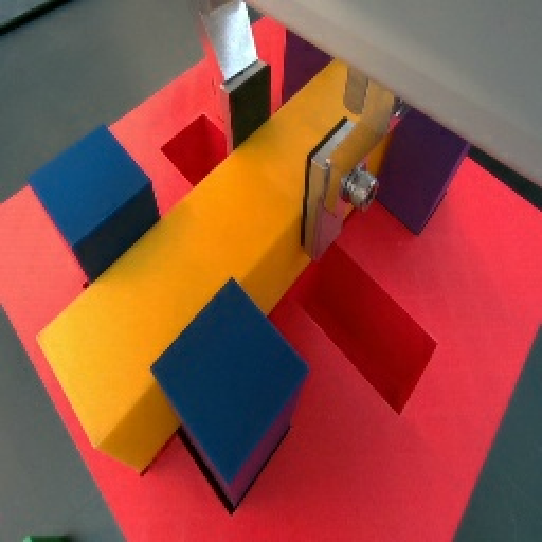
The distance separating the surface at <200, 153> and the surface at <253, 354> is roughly 6.3in.
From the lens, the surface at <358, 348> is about 8.0in away.
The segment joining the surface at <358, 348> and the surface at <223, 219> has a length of 4.7in.
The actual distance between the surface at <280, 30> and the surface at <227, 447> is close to 9.0in.
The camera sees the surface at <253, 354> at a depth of 3.5in.
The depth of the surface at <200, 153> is 8.9in.
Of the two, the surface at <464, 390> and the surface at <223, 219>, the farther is the surface at <464, 390>.
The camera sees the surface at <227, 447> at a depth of 3.2in.
